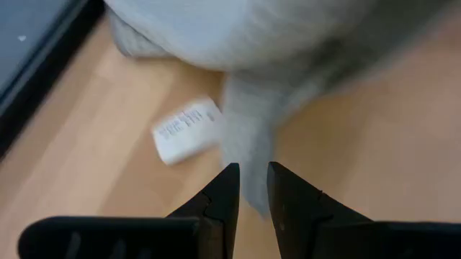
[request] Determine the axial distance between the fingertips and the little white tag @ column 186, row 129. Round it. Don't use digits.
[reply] six centimetres
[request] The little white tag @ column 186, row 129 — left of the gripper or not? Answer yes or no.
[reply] yes
